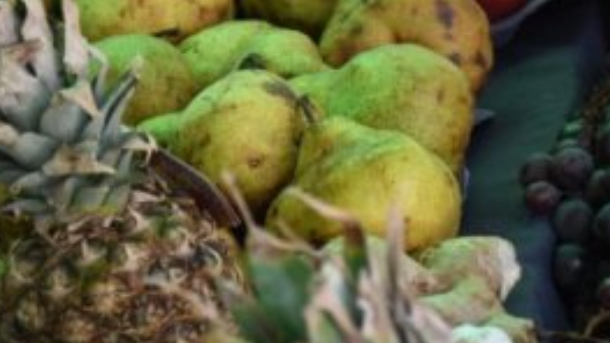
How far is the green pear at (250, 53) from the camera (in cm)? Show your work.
Opposite edges: (183, 56), (315, 42)
Physical span ≈ 19.1 cm
Span in pixels = √((315 − 183)² + (56 − 42)²) = 133 px
Focal length ≈ 1460 px
Distance = focal length × physical span ÷ span in pixels = 1460 × 19.1 ÷ 133 = 209.7 cm
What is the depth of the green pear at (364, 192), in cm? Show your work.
Opposite edges: (269, 207), (462, 207)
Physical span ≈ 23.0 cm
Span in pixels = 462 − 269 = 193 px
Distance = focal length × physical span ÷ span in pixels = 1460 × 23.0 ÷ 193 = 174.0 cm
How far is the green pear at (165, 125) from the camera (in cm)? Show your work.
Opposite edges: (137, 126), (180, 126)
Physical span ≈ 5.6 cm
Span in pixels = 180 − 137 = 43 px
Distance = focal length × physical span ÷ span in pixels = 1460 × 5.6 ÷ 43 = 190.1 cm
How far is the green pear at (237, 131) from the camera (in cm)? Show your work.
Opposite edges: (194, 97), (293, 174)
Physical span ≈ 15.7 cm
Span in pixels = √((293 − 194)² + (174 − 97)²) = 125 px
Distance = focal length × physical span ÷ span in pixels = 1460 × 15.7 ÷ 125 = 183.4 cm
